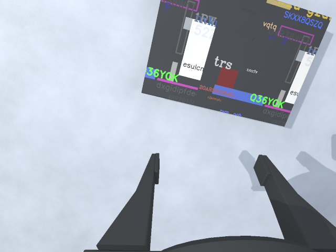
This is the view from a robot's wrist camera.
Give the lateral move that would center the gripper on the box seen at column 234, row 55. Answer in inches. right by 1.5 inches
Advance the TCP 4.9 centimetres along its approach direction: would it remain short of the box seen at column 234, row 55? yes
